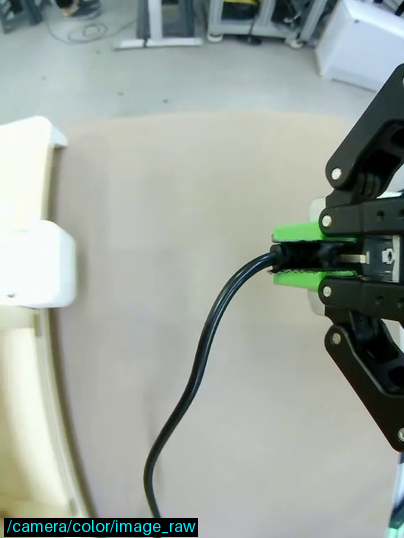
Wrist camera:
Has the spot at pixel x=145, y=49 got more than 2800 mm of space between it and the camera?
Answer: No
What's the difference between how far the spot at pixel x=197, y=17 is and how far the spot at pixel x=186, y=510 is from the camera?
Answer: 1190 mm
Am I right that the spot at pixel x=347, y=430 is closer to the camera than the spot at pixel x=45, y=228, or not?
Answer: No
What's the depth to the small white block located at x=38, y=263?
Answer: 220 mm
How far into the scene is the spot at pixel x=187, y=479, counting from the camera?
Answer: 285 mm
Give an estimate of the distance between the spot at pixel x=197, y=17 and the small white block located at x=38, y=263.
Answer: 2030 mm
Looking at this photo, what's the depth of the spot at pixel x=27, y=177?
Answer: 268 mm
